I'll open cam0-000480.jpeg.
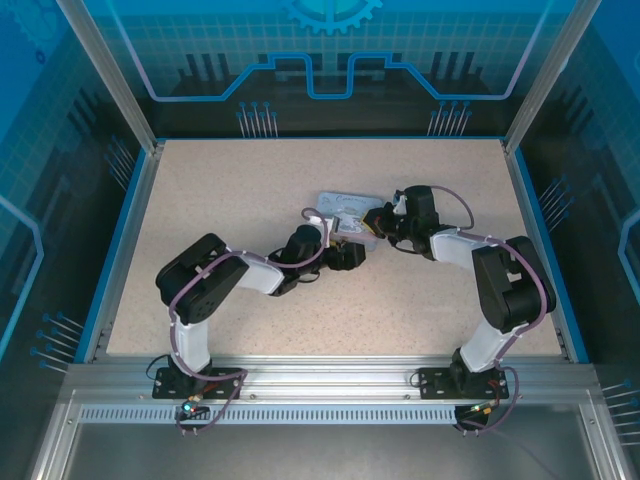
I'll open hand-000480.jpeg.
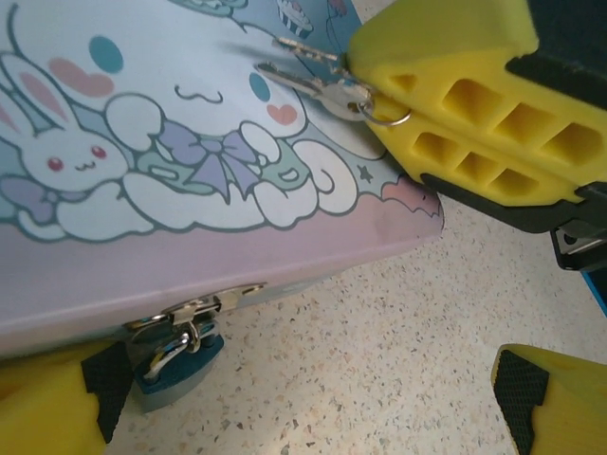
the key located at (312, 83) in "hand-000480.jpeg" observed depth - 9.4 centimeters
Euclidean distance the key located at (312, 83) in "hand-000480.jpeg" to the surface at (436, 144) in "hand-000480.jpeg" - 3.7 centimeters
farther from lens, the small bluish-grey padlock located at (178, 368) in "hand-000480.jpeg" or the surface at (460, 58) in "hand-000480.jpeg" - the small bluish-grey padlock located at (178, 368) in "hand-000480.jpeg"
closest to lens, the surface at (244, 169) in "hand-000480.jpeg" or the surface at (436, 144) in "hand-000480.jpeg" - the surface at (244, 169) in "hand-000480.jpeg"
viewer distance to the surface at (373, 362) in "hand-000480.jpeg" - 18.1 centimeters
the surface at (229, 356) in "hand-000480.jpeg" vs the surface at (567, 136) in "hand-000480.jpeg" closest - the surface at (567, 136) in "hand-000480.jpeg"
